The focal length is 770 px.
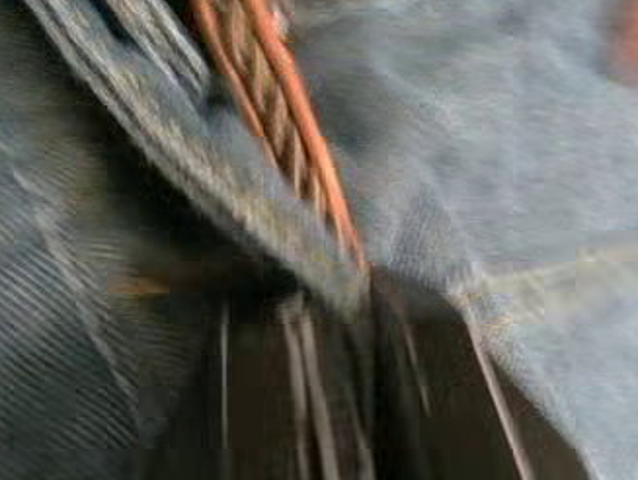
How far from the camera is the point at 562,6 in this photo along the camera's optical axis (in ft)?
0.62

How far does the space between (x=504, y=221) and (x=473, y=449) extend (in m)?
0.09

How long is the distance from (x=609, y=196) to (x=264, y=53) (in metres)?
0.10

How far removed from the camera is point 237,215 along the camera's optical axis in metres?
0.09

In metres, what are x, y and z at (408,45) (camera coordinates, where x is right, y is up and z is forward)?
(0.017, 0.038, 0.153)

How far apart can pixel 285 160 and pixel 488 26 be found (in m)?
0.09

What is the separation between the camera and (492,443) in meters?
0.06

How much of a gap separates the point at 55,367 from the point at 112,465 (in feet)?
0.04

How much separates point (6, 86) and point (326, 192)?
42 mm

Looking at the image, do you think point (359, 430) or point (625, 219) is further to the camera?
point (625, 219)

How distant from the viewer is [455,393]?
6.8 centimetres

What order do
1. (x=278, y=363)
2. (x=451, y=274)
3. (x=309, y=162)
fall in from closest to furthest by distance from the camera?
(x=278, y=363)
(x=309, y=162)
(x=451, y=274)

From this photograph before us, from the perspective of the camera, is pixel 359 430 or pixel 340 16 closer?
pixel 359 430

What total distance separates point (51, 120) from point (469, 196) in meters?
0.08

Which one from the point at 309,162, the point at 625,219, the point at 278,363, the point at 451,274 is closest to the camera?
the point at 278,363

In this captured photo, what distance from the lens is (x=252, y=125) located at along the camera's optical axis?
9.9 cm

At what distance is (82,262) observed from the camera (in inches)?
3.63

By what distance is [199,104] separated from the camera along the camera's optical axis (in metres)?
0.10

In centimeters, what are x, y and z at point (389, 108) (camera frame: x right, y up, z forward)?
(1.2, 2.4, 14.1)

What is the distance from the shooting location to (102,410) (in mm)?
89

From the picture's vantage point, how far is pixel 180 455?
63 mm

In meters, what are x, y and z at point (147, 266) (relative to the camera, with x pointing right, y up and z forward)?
(-0.022, -0.003, 0.095)
